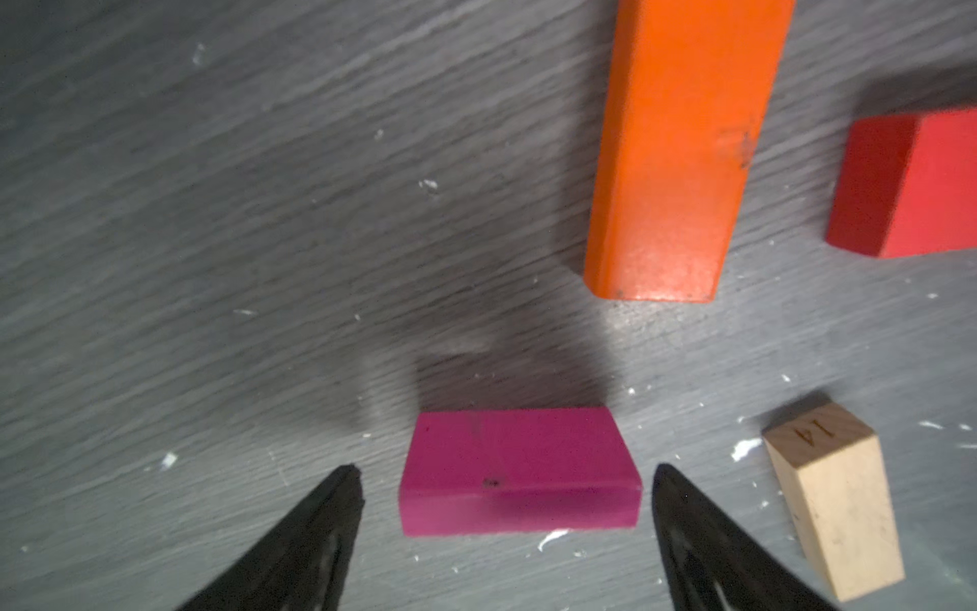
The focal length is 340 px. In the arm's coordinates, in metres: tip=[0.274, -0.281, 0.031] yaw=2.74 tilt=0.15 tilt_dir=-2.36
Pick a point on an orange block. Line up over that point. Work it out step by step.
Orange block: pixel (697, 52)
Where the gripper would land: (497, 486)
Error right in the picture: about 0.037 m
Error up in the picture: about 0.097 m
Picture right, in the arm's axes = (cos(yaw), sin(yaw)) = (cos(2.74), sin(2.74)) = (-0.920, 0.391)
Picture up, in the arm's axes = (-sin(yaw), cos(yaw)) = (-0.391, -0.920)
Move = error right * picture right + error up * picture up = 0.037 * (-0.920, 0.391) + 0.097 * (-0.391, -0.920) = (-0.072, -0.075) m
Target = tip + move = (0.274, -0.281) + (-0.072, -0.075) = (0.202, -0.356) m
Distance to move = sqrt((-0.072)^2 + (-0.075)^2) = 0.104 m
Lined up already (within 0.02 m)? 0.104 >= 0.02, so no
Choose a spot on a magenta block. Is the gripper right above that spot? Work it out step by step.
Magenta block: pixel (517, 469)
Where the gripper would land: (497, 486)
Error right in the picture: about 0.004 m
Error up in the picture: about 0.010 m
Picture right, in the arm's axes = (cos(yaw), sin(yaw)) = (cos(2.74), sin(2.74)) = (-0.920, 0.391)
Picture up, in the arm's axes = (-sin(yaw), cos(yaw)) = (-0.391, -0.920)
Move = error right * picture right + error up * picture up = 0.004 * (-0.920, 0.391) + 0.010 * (-0.391, -0.920) = (-0.008, -0.008) m
Target = tip + move = (0.274, -0.281) + (-0.008, -0.008) = (0.266, -0.289) m
Distance to move = sqrt((-0.008)^2 + (-0.008)^2) = 0.011 m
Lined up (within 0.02 m)? 0.011 < 0.02, so yes
